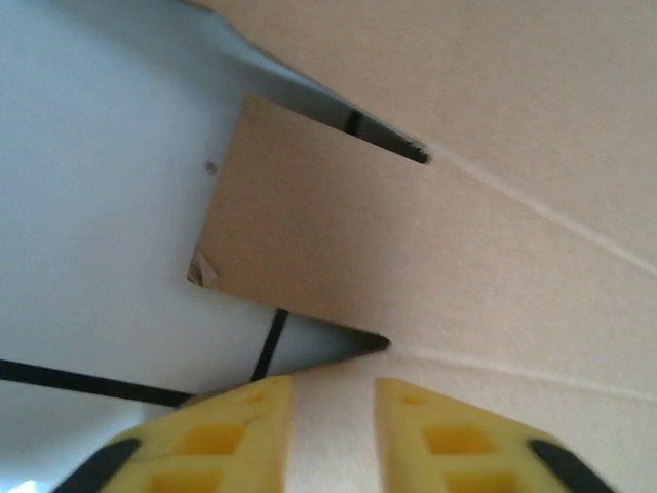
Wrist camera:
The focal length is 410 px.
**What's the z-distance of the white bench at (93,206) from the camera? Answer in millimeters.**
87 millimeters.

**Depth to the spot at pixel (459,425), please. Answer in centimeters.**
7.1 centimeters.

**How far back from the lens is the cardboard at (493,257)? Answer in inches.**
6.0 inches.

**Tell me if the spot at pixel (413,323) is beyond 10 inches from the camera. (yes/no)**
No.

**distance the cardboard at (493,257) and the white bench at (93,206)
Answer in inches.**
5.2 inches.

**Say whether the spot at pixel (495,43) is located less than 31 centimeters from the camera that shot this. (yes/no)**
Yes.

